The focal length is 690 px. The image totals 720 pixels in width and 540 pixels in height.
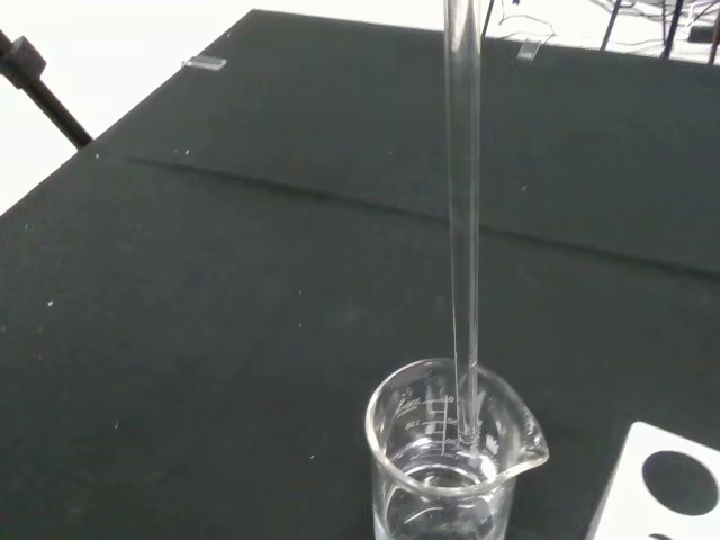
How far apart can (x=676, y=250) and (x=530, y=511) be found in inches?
9.82

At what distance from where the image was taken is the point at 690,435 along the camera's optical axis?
15.71 inches

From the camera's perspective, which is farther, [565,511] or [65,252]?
[65,252]

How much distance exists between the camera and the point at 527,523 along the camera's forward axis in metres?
0.364

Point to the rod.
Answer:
[462,225]

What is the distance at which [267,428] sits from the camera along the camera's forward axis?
0.411 m

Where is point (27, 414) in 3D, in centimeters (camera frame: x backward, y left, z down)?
(-42.5, 20.5, 8.8)

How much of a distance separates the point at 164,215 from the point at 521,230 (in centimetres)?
28.8

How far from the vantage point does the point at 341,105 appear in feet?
2.253

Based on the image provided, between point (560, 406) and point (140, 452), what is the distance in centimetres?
25.0

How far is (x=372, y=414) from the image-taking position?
1.002 ft

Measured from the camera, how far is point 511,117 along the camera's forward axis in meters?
0.658

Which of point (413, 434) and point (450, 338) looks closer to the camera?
point (413, 434)

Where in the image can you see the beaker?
[452,457]

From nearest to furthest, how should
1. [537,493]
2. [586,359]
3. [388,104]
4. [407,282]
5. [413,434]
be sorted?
[413,434]
[537,493]
[586,359]
[407,282]
[388,104]

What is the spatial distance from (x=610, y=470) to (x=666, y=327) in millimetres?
122

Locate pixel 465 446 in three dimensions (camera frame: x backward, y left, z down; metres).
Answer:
(-0.343, -0.051, 0.087)

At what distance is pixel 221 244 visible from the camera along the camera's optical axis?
0.536 m

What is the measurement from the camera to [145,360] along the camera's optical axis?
1.487ft
